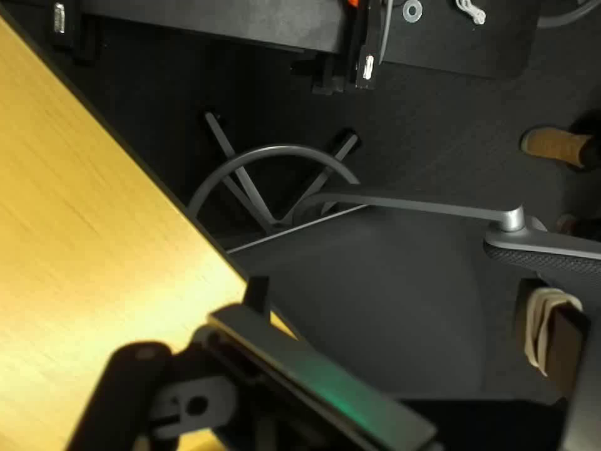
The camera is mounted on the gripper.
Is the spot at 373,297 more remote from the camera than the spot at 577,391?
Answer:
yes
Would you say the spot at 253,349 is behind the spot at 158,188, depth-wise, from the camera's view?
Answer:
no
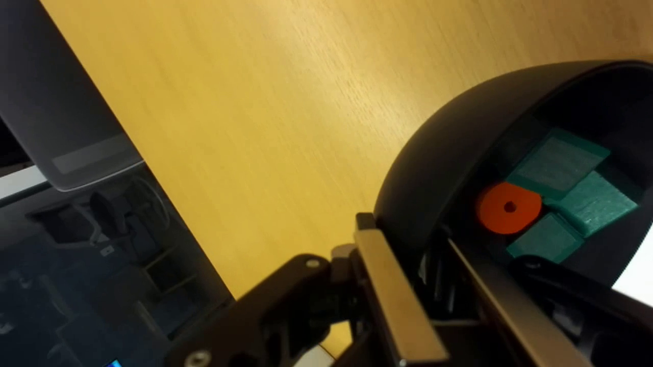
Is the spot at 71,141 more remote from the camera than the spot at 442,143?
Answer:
yes
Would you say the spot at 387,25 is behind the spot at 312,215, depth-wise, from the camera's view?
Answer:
no
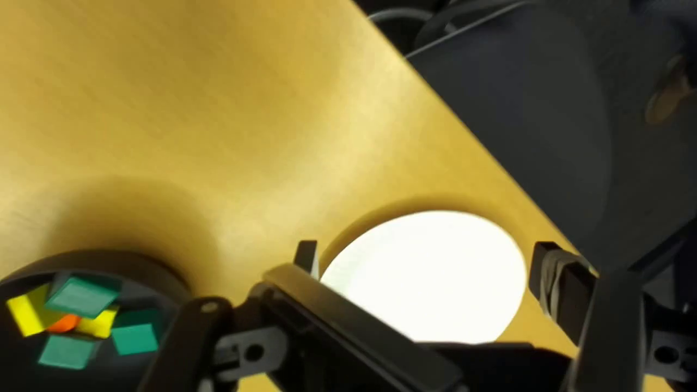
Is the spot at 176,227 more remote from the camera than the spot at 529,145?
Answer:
no
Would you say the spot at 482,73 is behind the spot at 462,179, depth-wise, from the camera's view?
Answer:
yes
